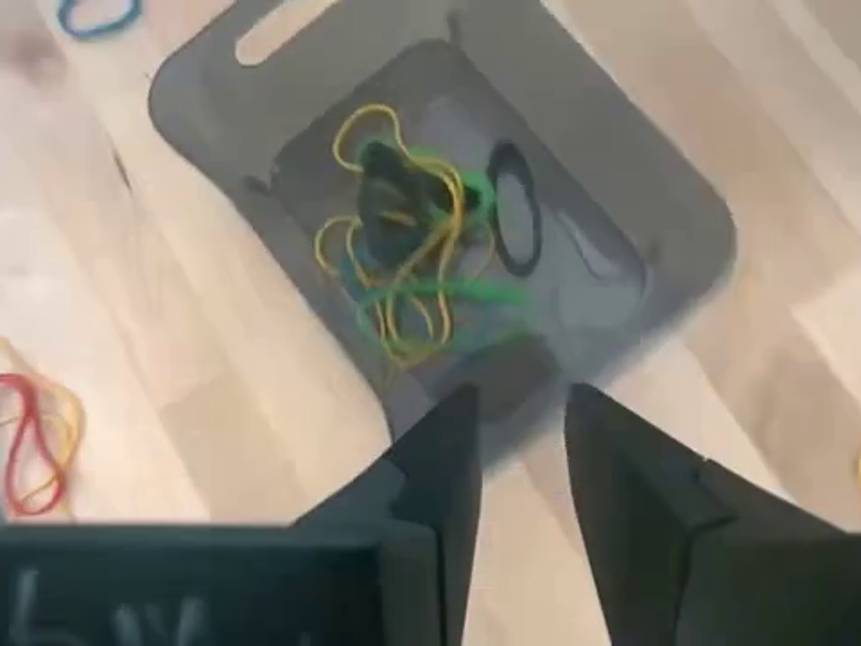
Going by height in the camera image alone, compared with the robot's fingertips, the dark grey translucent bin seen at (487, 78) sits higher.
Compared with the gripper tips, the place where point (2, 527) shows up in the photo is lower.
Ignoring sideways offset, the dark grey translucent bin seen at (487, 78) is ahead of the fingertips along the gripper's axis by 0.214 m.
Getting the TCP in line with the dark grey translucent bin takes 0.001 m left and 0.067 m up.
